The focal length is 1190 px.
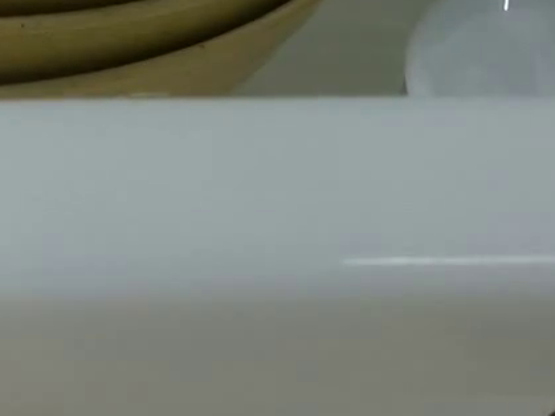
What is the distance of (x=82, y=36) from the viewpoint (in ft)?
0.745

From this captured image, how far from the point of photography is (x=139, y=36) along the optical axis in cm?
23.4

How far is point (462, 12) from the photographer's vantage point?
0.840 ft

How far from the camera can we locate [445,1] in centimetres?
25.8
